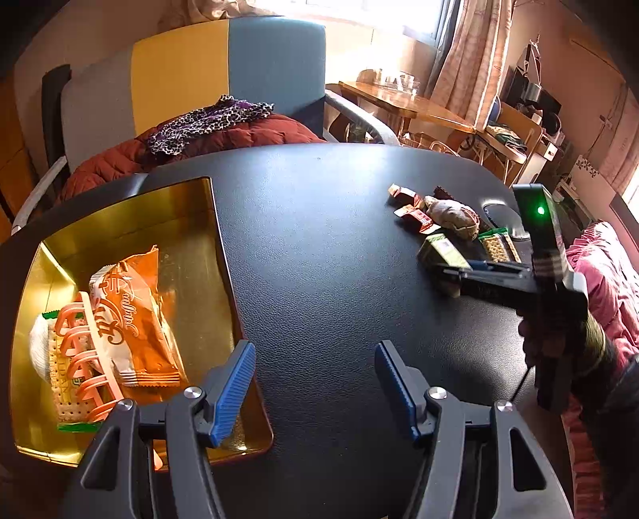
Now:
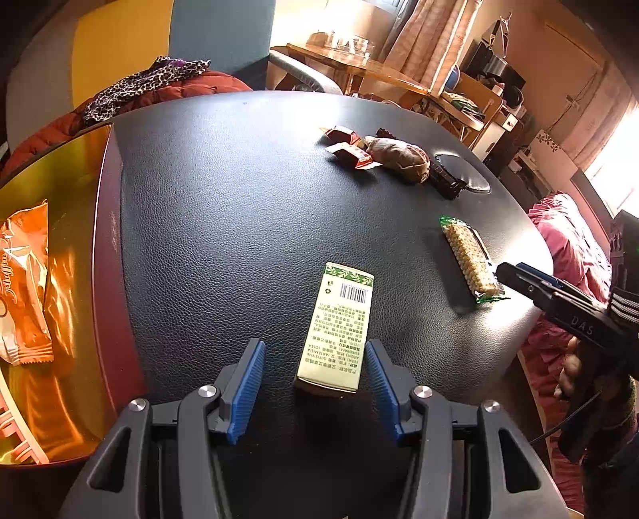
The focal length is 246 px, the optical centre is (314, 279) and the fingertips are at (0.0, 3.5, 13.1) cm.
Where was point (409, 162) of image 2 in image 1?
[463, 223]
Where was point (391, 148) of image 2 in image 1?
[448, 211]
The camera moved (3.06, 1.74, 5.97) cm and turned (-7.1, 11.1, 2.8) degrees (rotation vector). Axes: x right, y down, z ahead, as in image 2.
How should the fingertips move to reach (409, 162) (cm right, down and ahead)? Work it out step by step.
Match in image 1: (463, 223)
Lens distortion: too large to triangulate
Depth by eye ~ 26.4 cm
Right of the camera ~ 11.8 cm
Down from the camera ~ -14.5 cm
Offset = (right, down, depth) - fingertips = (11.8, -14.5, 26.4) - (0.0, 3.5, 13.1) = (11.8, -18.0, 13.3) cm
Would the fingertips close on that exact spot? no
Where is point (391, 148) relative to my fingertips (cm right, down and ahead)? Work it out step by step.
Match in image 1: (448, 211)
Lens distortion: too large to triangulate
Depth by eye ~ 26.9 cm
Right of the camera ~ 9.9 cm
Down from the camera ~ -16.6 cm
Offset = (right, down, depth) - fingertips = (9.9, -16.6, 26.9) - (0.0, 3.5, 13.1) = (9.9, -20.1, 13.8) cm
Would the fingertips close on that exact spot? no
